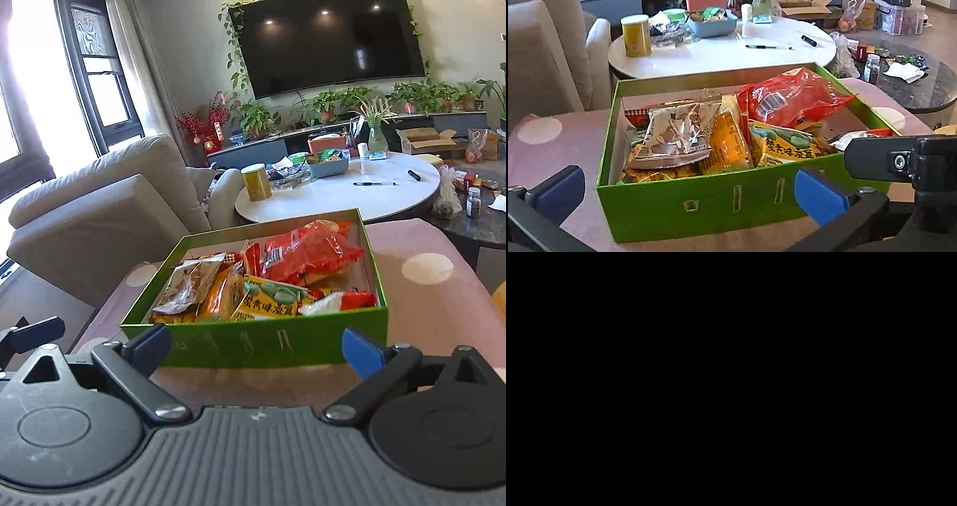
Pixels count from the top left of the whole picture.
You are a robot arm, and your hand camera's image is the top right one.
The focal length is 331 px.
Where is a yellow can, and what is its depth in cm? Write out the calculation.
Position in the image: (636, 36)
Edge pixels: (622, 37), (649, 35)
Size in pixels = √((649 − 622)² + (37 − 35)²) = 27 px
Physical size ≈ 8.3 cm
Depth = focal length × physical size / size in pixels = 331 × 8.3 / 27 = 101.8 cm
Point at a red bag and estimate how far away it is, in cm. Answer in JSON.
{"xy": [789, 95], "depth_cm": 32.0}
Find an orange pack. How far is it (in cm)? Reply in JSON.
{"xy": [726, 141], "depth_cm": 28.2}
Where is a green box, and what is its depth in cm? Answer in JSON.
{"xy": [732, 203], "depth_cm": 25.6}
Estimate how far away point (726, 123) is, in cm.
30.0
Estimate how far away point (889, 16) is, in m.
2.334
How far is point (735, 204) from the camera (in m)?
0.257
